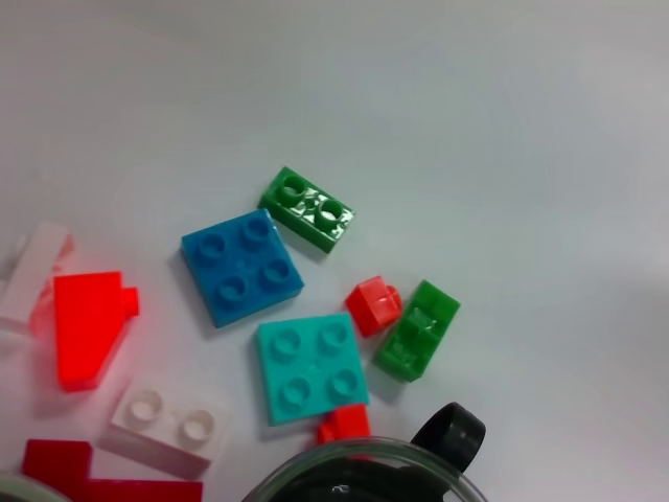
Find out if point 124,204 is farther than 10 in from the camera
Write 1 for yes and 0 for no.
0
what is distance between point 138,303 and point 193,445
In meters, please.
About 0.045 m apart.
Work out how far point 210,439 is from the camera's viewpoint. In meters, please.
Approximately 0.182 m.
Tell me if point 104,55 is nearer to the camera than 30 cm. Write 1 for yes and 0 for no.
1
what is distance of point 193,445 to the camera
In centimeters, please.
18.1 cm.
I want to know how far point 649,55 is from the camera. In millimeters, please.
Maybe 312 mm.
